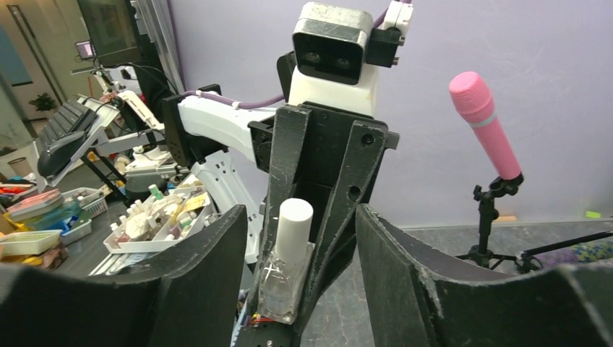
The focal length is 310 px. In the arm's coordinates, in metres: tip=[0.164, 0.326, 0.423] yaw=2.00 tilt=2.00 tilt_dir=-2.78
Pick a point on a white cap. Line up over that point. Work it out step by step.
White cap: pixel (292, 231)
Going straight down, the gripper lands at: (301, 209)
Gap right in the picture ≈ -0.004 m
Gap up in the picture ≈ -0.007 m
Picture right, in the arm's axes = (cos(yaw), sin(yaw)) = (cos(2.00), sin(2.00)) = (-0.416, 0.909)
Picture up, in the arm's axes = (-sin(yaw), cos(yaw)) = (-0.909, -0.416)
Move = gap right × picture right + gap up × picture up = -0.004 × (-0.416, 0.909) + (-0.007) × (-0.909, -0.416) = (0.008, -0.001) m
Goal = tip + move = (0.164, 0.326) + (0.008, -0.001) = (0.172, 0.325) m
Length of the move = √(0.008² + (-0.001)²) = 0.008 m
Lined up to begin with (within 0.02 m)? 0.008 < 0.02, so yes
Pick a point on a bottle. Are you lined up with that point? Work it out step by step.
Bottle: pixel (286, 265)
Going straight down, the gripper lands at: (301, 209)
Gap right in the picture ≈ -0.011 m
Gap up in the picture ≈ -0.005 m
Picture right, in the arm's axes = (cos(yaw), sin(yaw)) = (cos(2.00), sin(2.00)) = (-0.416, 0.909)
Picture up, in the arm's axes = (-sin(yaw), cos(yaw)) = (-0.909, -0.416)
Move = gap right × picture right + gap up × picture up = -0.011 × (-0.416, 0.909) + (-0.005) × (-0.909, -0.416) = (0.009, -0.008) m
Goal = tip + move = (0.164, 0.326) + (0.009, -0.008) = (0.173, 0.318) m
Length of the move = √(0.009² + (-0.008)²) = 0.012 m
Lined up (within 0.02 m)? 0.012 < 0.02, so yes
